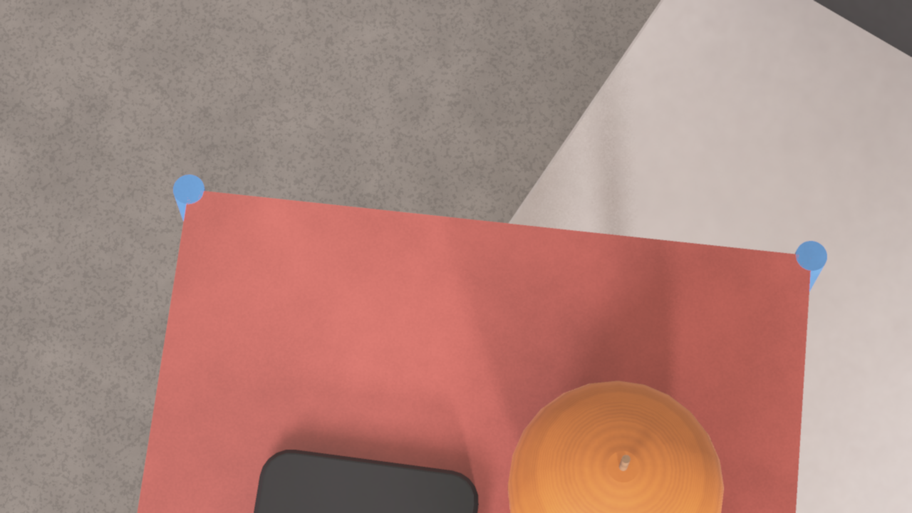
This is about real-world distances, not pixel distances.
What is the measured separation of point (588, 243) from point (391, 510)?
0.113 meters

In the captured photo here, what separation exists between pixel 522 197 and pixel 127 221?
1.451ft

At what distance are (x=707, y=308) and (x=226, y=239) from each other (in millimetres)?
162

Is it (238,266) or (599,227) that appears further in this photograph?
(599,227)

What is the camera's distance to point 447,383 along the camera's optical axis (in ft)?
2.271

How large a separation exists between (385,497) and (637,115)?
769 millimetres

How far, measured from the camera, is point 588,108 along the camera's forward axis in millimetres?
1411

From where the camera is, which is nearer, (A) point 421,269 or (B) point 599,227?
(A) point 421,269

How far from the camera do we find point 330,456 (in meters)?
0.677

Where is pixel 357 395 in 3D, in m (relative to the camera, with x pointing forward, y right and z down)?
(0.691, -0.032, 0.045)

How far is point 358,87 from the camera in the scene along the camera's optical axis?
2421 millimetres

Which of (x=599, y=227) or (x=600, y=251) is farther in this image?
(x=599, y=227)

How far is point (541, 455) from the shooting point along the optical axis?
0.632 m

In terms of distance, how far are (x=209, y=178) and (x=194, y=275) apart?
1695 millimetres

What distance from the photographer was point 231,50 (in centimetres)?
243.4

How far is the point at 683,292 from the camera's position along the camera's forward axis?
70.2 cm

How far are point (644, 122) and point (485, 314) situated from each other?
725mm

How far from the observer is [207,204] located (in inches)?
27.98

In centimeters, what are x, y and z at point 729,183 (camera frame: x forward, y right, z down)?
(139.4, 18.0, -4.8)

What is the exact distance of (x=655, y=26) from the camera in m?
1.428

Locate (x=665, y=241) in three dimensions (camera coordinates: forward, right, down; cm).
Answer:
(70.8, 7.0, -0.5)
